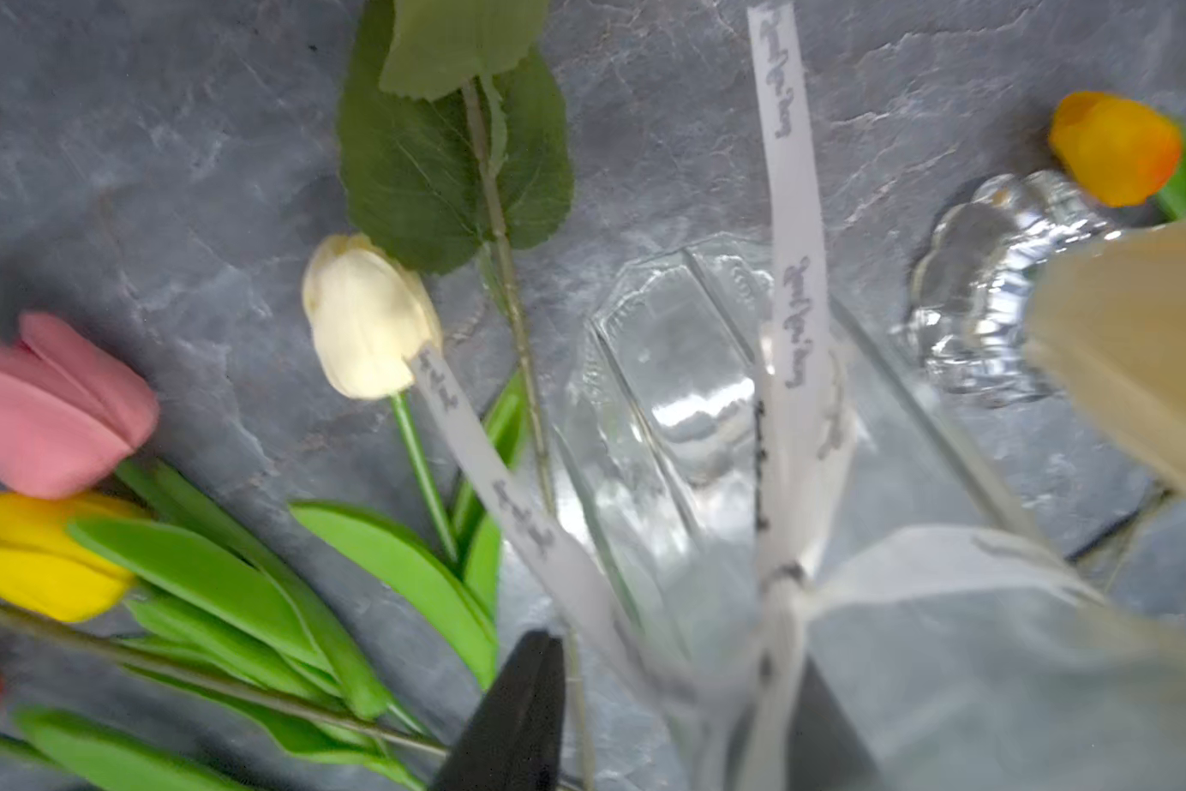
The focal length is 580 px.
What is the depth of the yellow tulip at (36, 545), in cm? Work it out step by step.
True span ≈ 3.0 cm
Opposite edges: (26, 608), (44, 499)
Span in the image = √((44 - 26)² + (608 - 499)²) = 110 px
Distance from the camera = focal length · true span / span in the image = 580 · 3.0 / 110 = 15.8 cm
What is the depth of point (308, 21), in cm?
16.8
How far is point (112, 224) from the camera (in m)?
0.17
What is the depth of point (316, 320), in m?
0.16
